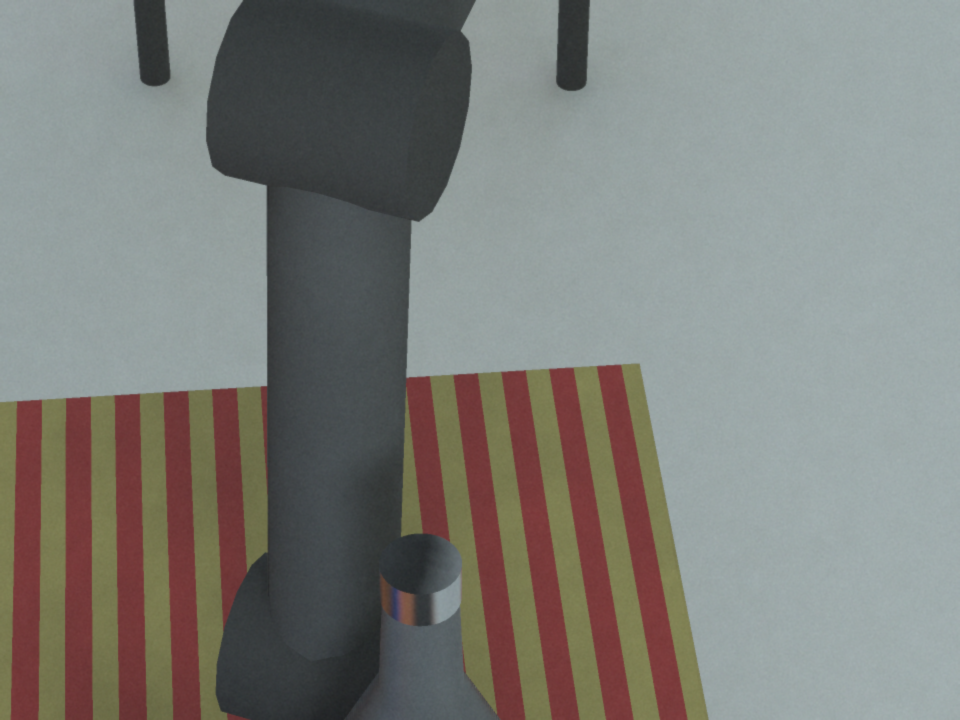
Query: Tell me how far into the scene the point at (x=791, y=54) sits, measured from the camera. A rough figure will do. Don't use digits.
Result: Two hundred eighty-two centimetres.
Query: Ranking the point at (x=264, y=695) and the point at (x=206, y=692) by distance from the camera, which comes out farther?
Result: The point at (x=206, y=692).
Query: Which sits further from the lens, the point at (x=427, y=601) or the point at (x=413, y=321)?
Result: The point at (x=413, y=321).
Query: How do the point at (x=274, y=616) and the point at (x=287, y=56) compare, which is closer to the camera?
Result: The point at (x=287, y=56).
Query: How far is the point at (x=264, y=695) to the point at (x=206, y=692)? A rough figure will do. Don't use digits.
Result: Twenty-one centimetres.
